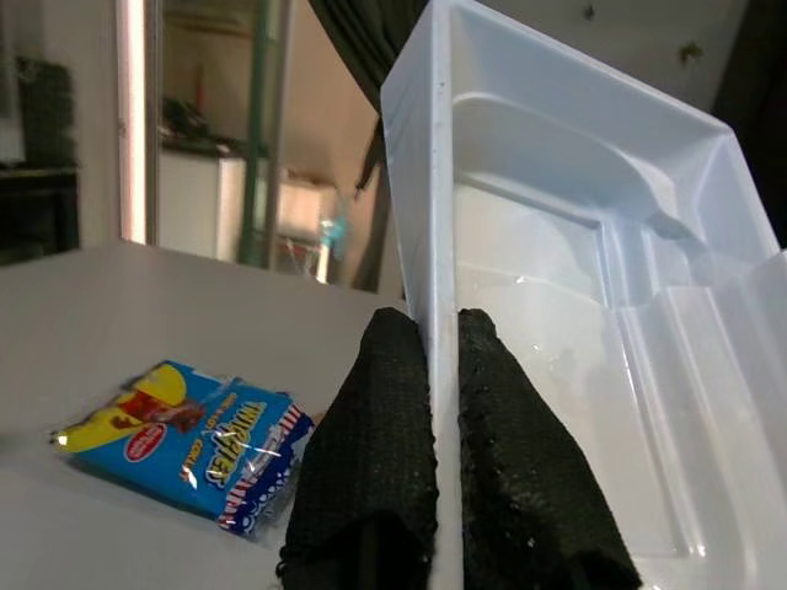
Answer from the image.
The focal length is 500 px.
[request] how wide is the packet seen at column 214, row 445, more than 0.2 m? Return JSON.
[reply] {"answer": false}
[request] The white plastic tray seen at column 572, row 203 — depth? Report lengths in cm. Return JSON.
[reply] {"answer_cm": 16.7}
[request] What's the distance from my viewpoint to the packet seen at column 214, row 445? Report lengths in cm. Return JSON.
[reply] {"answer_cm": 31.1}
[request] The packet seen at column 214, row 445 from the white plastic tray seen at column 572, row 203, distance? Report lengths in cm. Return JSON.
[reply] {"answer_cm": 25.6}
